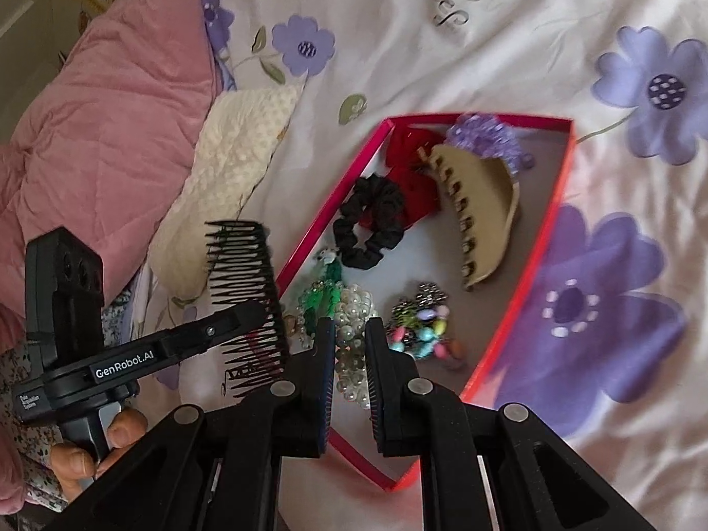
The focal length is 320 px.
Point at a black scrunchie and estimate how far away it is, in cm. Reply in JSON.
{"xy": [380, 195], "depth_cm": 27.1}
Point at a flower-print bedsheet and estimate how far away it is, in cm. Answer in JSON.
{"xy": [386, 39], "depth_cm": 38.9}
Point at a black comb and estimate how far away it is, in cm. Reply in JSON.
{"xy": [241, 269], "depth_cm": 20.8}
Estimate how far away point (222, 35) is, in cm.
54.2
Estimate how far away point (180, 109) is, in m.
0.56
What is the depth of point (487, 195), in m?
0.20
